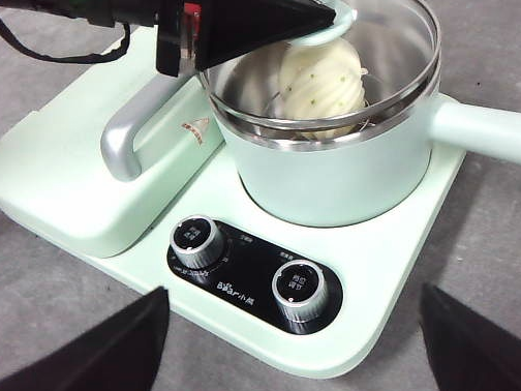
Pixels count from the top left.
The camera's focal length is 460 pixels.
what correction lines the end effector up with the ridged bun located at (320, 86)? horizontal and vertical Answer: Right by 1.9 cm; up by 2.3 cm
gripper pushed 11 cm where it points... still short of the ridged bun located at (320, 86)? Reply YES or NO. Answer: YES
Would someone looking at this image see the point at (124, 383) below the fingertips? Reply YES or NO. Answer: YES
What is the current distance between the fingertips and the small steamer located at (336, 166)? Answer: 16.7 cm
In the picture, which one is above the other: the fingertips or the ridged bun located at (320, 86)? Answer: The ridged bun located at (320, 86)
